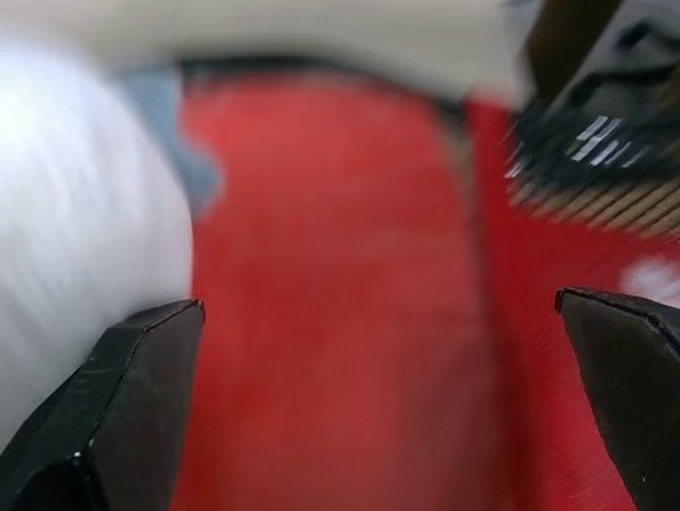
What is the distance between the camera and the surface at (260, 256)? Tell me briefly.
In this image, the depth of the surface at (260, 256) is roughly 13.4 cm.
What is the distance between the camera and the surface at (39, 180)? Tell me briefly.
In this image, the depth of the surface at (39, 180) is roughly 7.7 cm.
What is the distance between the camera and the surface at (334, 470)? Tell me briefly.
In this image, the depth of the surface at (334, 470) is roughly 10.9 cm.
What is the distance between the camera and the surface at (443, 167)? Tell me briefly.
In this image, the depth of the surface at (443, 167) is roughly 15.5 cm.
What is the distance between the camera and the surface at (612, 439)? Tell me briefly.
In this image, the depth of the surface at (612, 439) is roughly 8.5 cm.
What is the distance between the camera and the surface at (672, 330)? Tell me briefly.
In this image, the depth of the surface at (672, 330) is roughly 7.4 cm.
